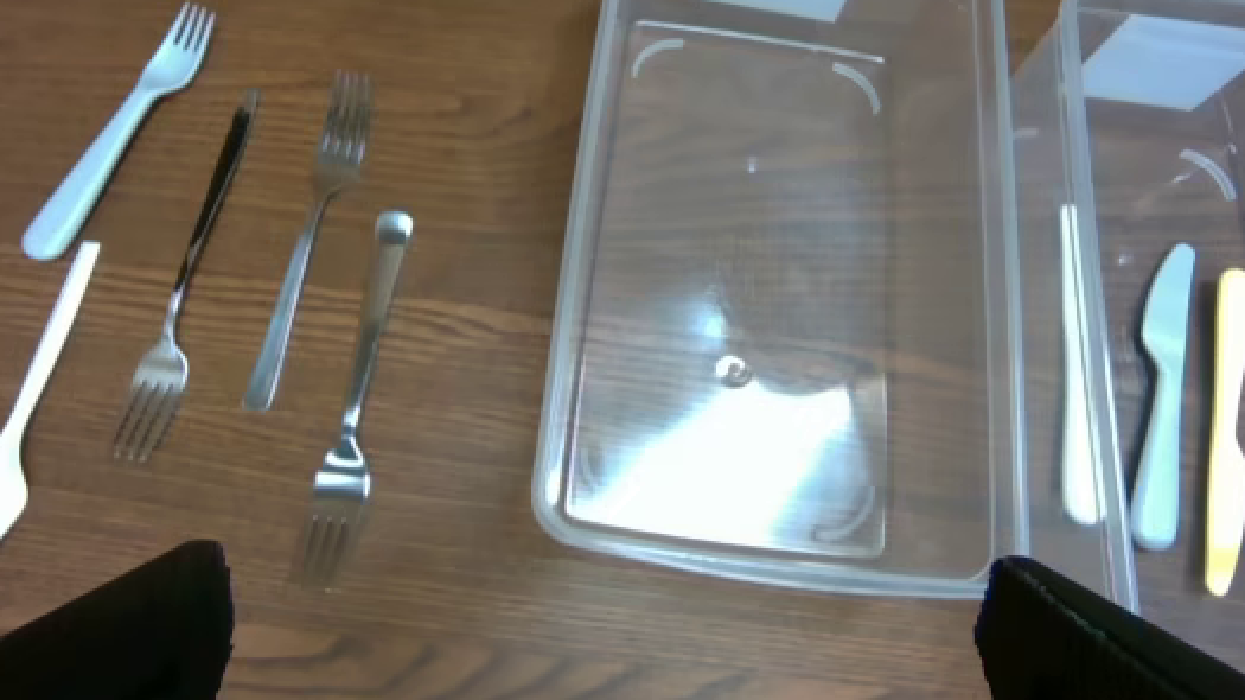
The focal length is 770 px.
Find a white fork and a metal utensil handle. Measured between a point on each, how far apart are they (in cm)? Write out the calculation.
White fork: at (171, 67), depth ≈ 41.9 cm
Metal utensil handle: at (394, 226), depth ≈ 40.4 cm
Gap across the image ≈ 15.5 cm
Depth gap = 41.9 - 40.4 = 1.5 cm
Straight-line distance = √(gap across the image² + depth gap²) = √(15.5² + 1.5²) = 15.6 cm
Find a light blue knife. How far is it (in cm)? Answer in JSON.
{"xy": [1163, 333], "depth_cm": 40.8}
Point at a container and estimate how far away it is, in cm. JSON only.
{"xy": [1189, 88], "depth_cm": 42.7}
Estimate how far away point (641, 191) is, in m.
0.423
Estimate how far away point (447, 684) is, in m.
0.338
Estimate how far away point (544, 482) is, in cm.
27.5
